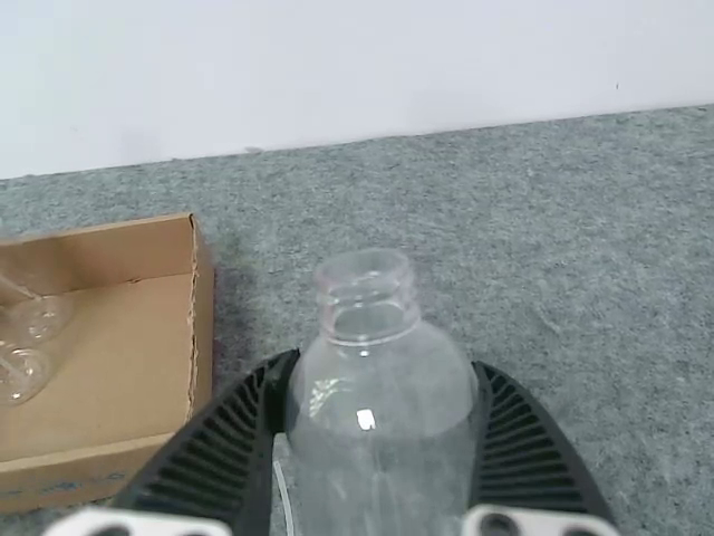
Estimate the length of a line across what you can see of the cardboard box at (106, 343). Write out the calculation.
Real size ≈ 16.4 cm
Opposite edges: (106, 226), (106, 496)
Size in pixels = 496 - 226 = 270 px
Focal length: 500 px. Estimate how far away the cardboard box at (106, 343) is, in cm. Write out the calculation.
Depth = focal length × real size / size in pixels = 500 × 16.4 / 270 = 30.4 cm
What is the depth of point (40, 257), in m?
0.33
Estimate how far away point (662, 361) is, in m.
0.32
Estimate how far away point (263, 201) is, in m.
0.42
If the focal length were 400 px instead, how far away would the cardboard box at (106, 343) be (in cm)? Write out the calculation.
Depth = focal length × real size / size in pixels = 400 × 16.4 / 270 = 24.3 cm
